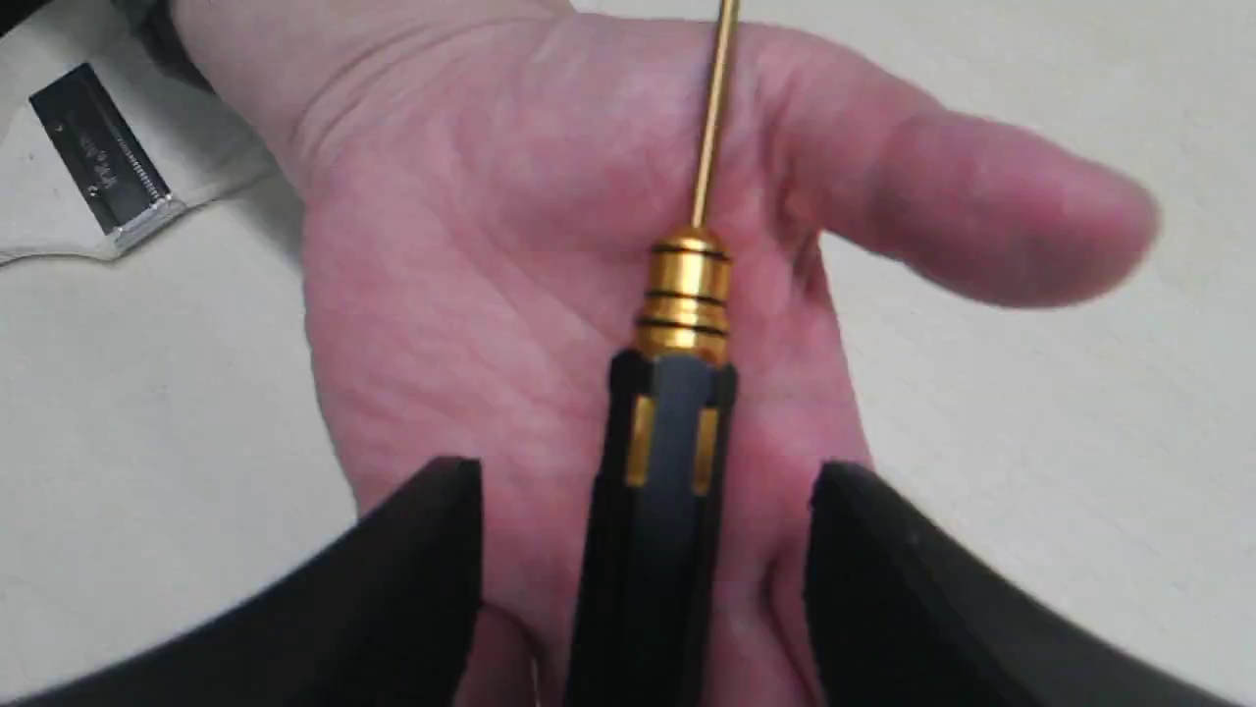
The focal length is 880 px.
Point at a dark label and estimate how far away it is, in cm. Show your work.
Location: (97, 156)
Edges: (67, 167), (129, 128)
Apparent size = √((129 - 67)² + (167 - 128)²) = 73 px
True size ≈ 2.8 cm
Depth = focal length × true size / apparent size = 880 × 2.8 / 73 = 33.8 cm
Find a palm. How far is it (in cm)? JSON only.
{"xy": [472, 246], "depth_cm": 13.2}
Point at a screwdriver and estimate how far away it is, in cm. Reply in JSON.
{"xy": [677, 296], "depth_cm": 11.7}
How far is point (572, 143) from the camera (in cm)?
12.3
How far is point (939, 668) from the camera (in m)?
0.07
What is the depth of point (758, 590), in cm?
12.3
